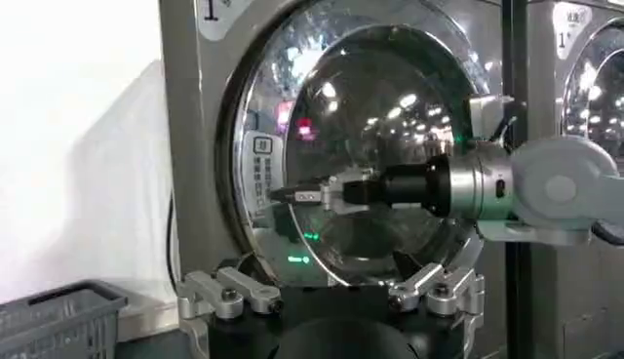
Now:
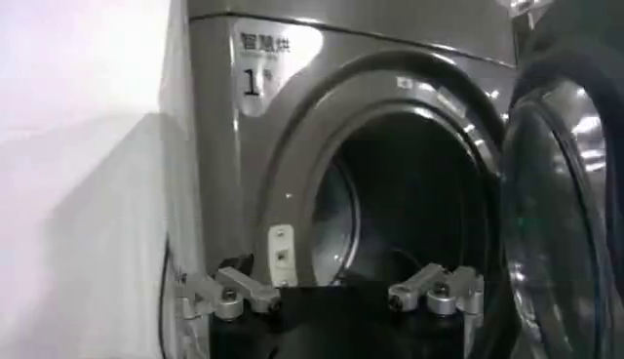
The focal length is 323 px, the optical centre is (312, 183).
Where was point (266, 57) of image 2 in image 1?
out of view
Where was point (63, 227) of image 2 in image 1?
[81, 162]
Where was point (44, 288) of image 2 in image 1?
[68, 213]
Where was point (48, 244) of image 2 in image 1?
[68, 176]
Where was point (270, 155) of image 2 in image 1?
[229, 78]
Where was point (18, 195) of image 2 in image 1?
[40, 131]
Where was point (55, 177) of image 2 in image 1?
[71, 116]
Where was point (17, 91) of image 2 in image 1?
[31, 33]
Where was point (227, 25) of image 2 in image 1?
out of view
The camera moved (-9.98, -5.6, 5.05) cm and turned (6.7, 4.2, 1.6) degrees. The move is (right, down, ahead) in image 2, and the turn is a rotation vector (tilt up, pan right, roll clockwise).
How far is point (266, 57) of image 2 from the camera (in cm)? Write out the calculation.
Match in image 1: out of view, so can't triangulate
Estimated depth ≈ 41.0 cm
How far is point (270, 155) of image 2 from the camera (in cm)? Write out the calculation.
Match in image 1: (229, 78)
Lens distortion: small
Corrected for the turn = (229, 78) rotated by (-6.7, -4.2, -1.6) degrees = (204, 119)
Shift in x = 204 − 270 = -66 px
Pixels from centre = 204 − 312 = -108 px
Depth = (focal length × move right − pixels from centre × move ahead) ÷ shift = (323 × (-9.98) − (-108) × 5.05) ÷ (-66) = (-3223.54 − (-545.4)) ÷ (-66) = -2678.14 ÷ (-66) = 40.6 cm
